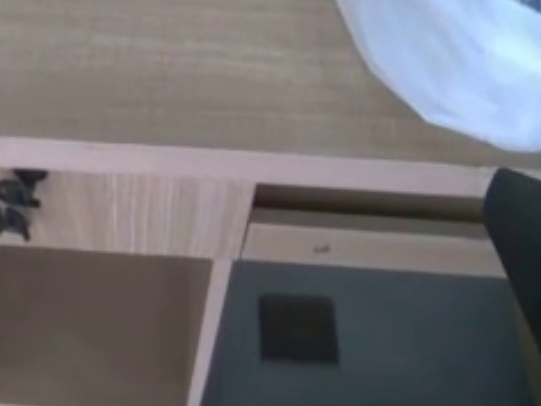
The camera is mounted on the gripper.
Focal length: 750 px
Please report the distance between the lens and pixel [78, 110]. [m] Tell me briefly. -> Roughly 0.428 metres.
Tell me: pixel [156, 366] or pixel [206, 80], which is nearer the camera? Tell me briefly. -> Pixel [206, 80], it seems.
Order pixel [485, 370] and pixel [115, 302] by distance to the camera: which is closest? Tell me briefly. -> Pixel [115, 302], it seems.
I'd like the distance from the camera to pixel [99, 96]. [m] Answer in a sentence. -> The depth is 0.436 metres.
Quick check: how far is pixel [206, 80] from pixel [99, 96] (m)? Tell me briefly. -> Looks like 0.065 metres.
